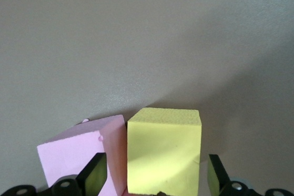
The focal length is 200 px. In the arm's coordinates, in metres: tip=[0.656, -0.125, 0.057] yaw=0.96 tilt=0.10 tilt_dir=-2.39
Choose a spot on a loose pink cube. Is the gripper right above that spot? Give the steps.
Loose pink cube: at (83, 153)
Spot straight below the gripper: (157, 165)
Error right in the picture ≈ -0.063 m
Error up in the picture ≈ 0.010 m
Picture right, in the arm's axes = (cos(yaw), sin(yaw)) = (cos(0.96), sin(0.96)) = (0.574, 0.819)
Picture up, in the arm's axes = (-sin(yaw), cos(yaw)) = (-0.819, 0.574)
Move = error right × picture right + error up × picture up = -0.063 × (0.574, 0.819) + 0.010 × (-0.819, 0.574) = (-0.044, -0.046) m
Target = tip + move = (0.656, -0.125) + (-0.044, -0.046) = (0.612, -0.171) m
Distance to move = √((-0.044)² + (-0.046)²) = 0.064 m
Lined up (within 0.02 m)? 0.064 ≥ 0.02, so no
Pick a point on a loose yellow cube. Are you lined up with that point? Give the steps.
Loose yellow cube: at (163, 152)
Spot straight below the gripper: (157, 165)
Error right in the picture ≈ 0.006 m
Error up in the picture ≈ 0.011 m
Picture right, in the arm's axes = (cos(yaw), sin(yaw)) = (cos(0.96), sin(0.96)) = (0.574, 0.819)
Picture up, in the arm's axes = (-sin(yaw), cos(yaw)) = (-0.819, 0.574)
Move = error right × picture right + error up × picture up = 0.006 × (0.574, 0.819) + 0.011 × (-0.819, 0.574) = (-0.006, 0.011) m
Target = tip + move = (0.656, -0.125) + (-0.006, 0.011) = (0.650, -0.114) m
Distance to move = √((-0.006)² + 0.011²) = 0.013 m
Lined up (within 0.02 m)? 0.013 < 0.02, so yes
